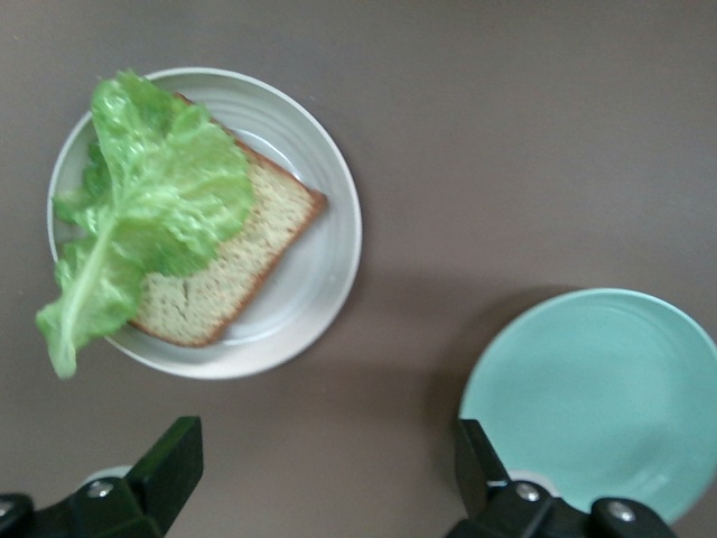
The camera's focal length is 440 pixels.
**Question:** Would the hand remain short of the mint green plate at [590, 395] following a 20 centimetres forward move along its axis?
**Answer:** no

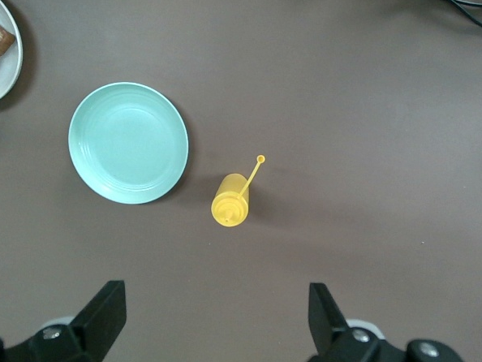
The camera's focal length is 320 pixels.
**Question:** Would the hand remain short of the yellow squeeze bottle following a 10 centimetres forward move along its axis?
**Answer:** yes

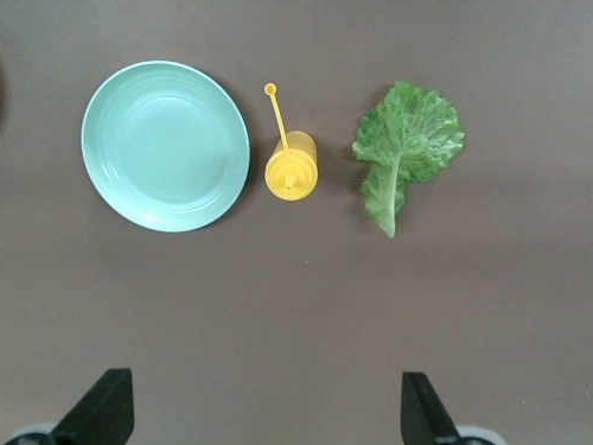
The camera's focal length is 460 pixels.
**Question:** Would the hand remain short of the lettuce leaf following a 20 centimetres forward move along its axis?
**Answer:** yes

